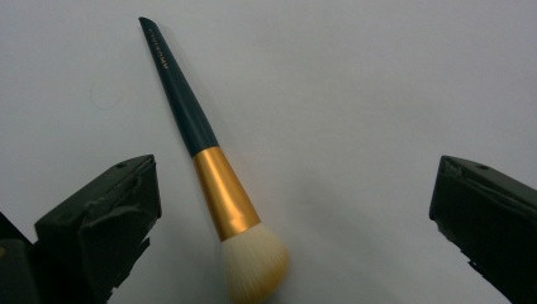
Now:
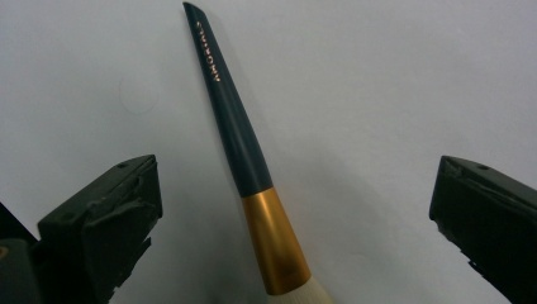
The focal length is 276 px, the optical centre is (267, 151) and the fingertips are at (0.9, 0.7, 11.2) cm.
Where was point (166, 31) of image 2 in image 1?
[127, 43]
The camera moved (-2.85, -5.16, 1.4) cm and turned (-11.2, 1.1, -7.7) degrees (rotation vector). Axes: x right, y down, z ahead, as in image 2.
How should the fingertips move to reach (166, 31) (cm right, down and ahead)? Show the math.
In image 1: (127, 43)
Lens distortion: small
Corrected for the turn = (127, 43) rotated by (11.2, -1.1, 7.7) degrees = (126, -48)
Shift in y = -48 − 31 = -79 px
Pixels from centre = -48 − 151 = -199 px
Depth = (focal length × move down − pixels from centre × move ahead) ÷ shift = (276 × (-5.16) − (-199) × 1.4) ÷ (-79) = (-1424.16 − (-278.6)) ÷ (-79) = -1145.56 ÷ (-79) = 14.5 cm
Right of the camera = (x − centre x) × depth ÷ focal length = (166 − 267) × 14.5 ÷ 276 = -5.3 cm
Down from the camera = (y − centre y) × depth ÷ focal length = (31 − 151) × 14.5 ÷ 276 = -6.3 cm
Offset = (right, down, depth) − fingertips = (-5.3, -6.3, 14.5) − (0.9, 0.7, 11.2) = (-6.2, -7.0, 3.3) cm
Between the fingers? no
